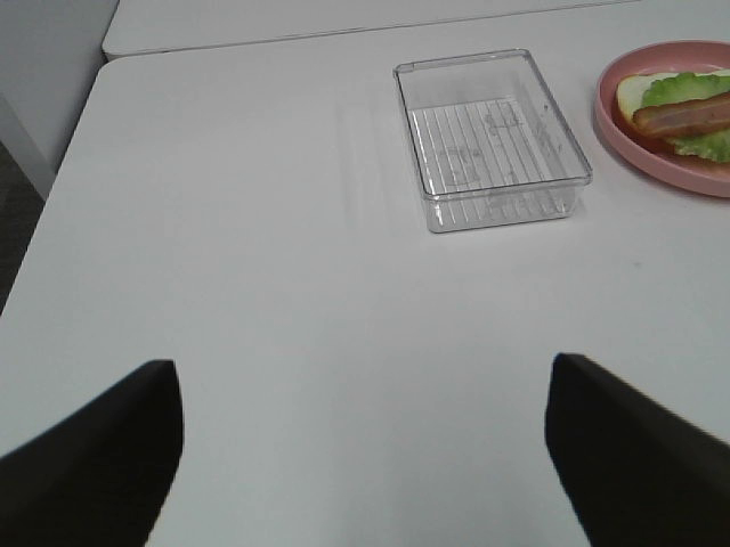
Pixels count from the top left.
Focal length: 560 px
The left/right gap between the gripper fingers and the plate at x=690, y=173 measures 273 millimeters to the right.
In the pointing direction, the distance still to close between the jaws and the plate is 351 millimeters.
